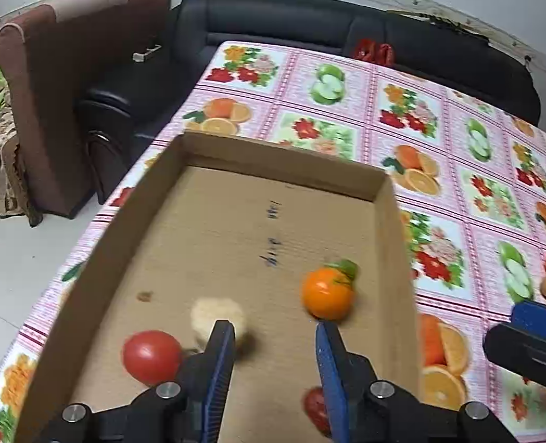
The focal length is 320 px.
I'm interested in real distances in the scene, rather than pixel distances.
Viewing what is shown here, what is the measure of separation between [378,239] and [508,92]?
4.997 ft

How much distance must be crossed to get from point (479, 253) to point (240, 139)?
0.267m

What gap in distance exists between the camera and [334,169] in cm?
29.6

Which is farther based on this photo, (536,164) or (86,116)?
(86,116)

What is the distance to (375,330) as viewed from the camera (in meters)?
0.211

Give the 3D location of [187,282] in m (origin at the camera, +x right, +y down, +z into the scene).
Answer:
(-0.061, 0.042, 0.220)

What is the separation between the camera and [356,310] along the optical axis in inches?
8.68

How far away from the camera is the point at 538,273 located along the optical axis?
0.272 meters

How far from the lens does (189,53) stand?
4.369 feet

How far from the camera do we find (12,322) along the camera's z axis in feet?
2.952

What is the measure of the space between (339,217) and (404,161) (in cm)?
15.2

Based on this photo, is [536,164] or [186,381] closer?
[186,381]

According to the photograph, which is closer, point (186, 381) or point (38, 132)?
point (186, 381)

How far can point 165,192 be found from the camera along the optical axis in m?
0.280

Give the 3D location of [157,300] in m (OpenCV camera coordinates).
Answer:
(-0.079, 0.054, 0.206)

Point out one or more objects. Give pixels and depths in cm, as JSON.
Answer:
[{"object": "brown armchair", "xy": [72, 78], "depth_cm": 98.3}, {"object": "black sofa", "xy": [343, 21], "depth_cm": 119.7}, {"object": "leaf", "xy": [347, 268], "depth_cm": 21.6}, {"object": "shallow cardboard box", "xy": [286, 158], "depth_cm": 29.7}, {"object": "red tomato", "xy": [151, 356], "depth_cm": 15.1}]

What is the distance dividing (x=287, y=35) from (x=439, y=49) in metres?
0.687

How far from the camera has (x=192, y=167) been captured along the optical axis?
0.316m
